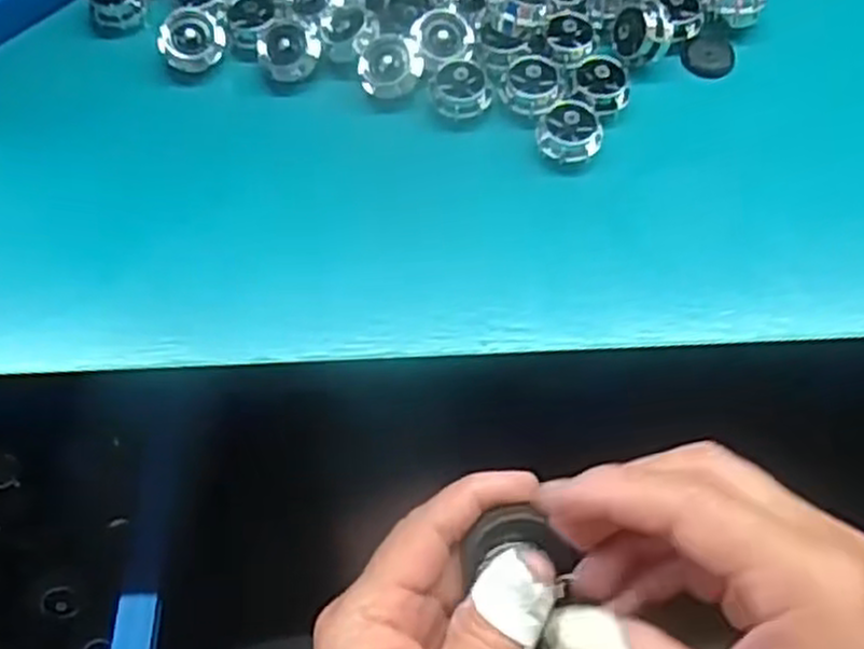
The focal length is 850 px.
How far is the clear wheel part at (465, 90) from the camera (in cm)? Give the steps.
Opposite edges: (430, 92), (492, 92)
Real size ≈ 2.5 cm
Apparent size = 492 - 430 = 62 px
Depth = focal length · real size / apparent size = 850 · 2.5 / 62 = 34.3 cm
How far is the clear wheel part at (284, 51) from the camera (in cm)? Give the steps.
Opposite edges: (256, 50), (321, 50)
Real size ≈ 2.7 cm
Apparent size = 321 - 256 = 65 px
Depth = focal length · real size / apparent size = 850 · 2.7 / 65 = 35.3 cm
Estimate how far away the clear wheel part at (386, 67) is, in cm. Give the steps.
Opposite edges: (356, 67), (423, 67)
Real size ≈ 2.7 cm
Apparent size = 423 - 356 = 67 px
Depth = focal length · real size / apparent size = 850 · 2.7 / 67 = 34.3 cm
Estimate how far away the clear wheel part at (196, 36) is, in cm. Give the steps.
Opposite edges: (156, 41), (226, 41)
Real size ≈ 2.9 cm
Apparent size = 226 - 156 = 70 px
Depth = focal length · real size / apparent size = 850 · 2.9 / 70 = 35.2 cm
